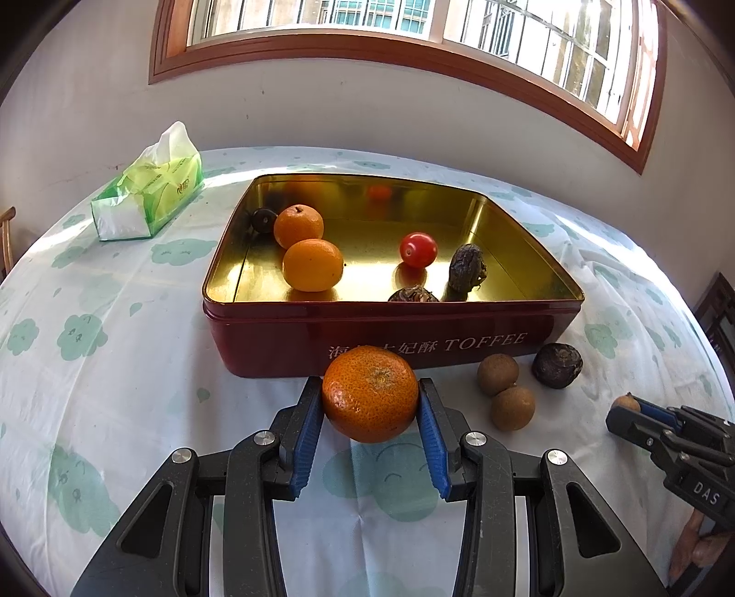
Pretend the robot grabs the dark wrinkled fruit seen at (557, 363) and brings it to the shiny cherry tomato seen at (417, 249). Does the gripper carry it left or right in the frame?
Answer: Left
To reach the shiny cherry tomato seen at (417, 249) in this image, which way should the dark wrinkled fruit seen at (557, 363) go vertically?
Answer: Up
Does the shiny cherry tomato seen at (417, 249) measure under 0.05 m across?
Answer: Yes
